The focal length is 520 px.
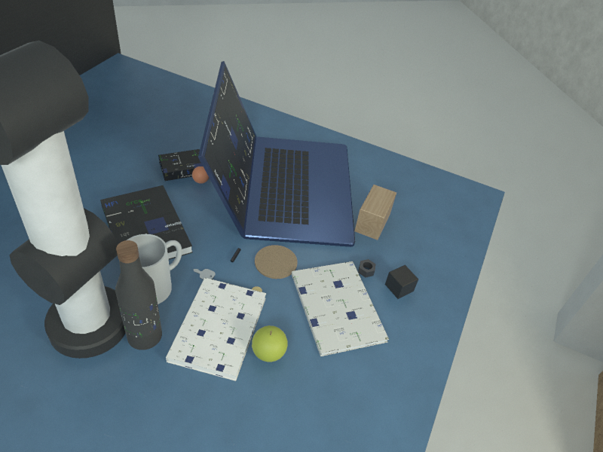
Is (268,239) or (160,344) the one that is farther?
(268,239)

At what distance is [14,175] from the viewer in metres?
0.635

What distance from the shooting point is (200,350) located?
89.8cm

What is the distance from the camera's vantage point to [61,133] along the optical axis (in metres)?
0.637

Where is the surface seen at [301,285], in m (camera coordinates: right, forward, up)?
(0.001, 1.029, -0.116)

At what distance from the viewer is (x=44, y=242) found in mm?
716

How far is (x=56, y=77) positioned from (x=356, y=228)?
713 millimetres

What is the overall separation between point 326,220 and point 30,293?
60.6cm

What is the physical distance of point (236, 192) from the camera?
110.5cm

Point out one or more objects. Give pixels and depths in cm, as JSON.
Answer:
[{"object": "key", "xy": [205, 273], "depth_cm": 103.4}, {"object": "book", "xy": [217, 329], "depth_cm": 93.1}, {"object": "nut", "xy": [365, 271], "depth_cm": 106.1}, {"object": "box", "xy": [179, 164], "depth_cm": 122.5}]

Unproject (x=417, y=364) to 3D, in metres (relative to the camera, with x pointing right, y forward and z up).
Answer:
(0.209, 0.940, -0.250)

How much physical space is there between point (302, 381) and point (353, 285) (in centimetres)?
23.1

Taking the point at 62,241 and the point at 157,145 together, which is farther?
the point at 157,145

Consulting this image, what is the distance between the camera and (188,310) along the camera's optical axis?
973mm

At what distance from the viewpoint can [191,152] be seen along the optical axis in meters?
1.261

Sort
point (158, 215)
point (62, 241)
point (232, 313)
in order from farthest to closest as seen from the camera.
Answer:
point (158, 215)
point (232, 313)
point (62, 241)

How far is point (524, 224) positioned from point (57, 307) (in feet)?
7.333

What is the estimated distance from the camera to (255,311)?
0.966m
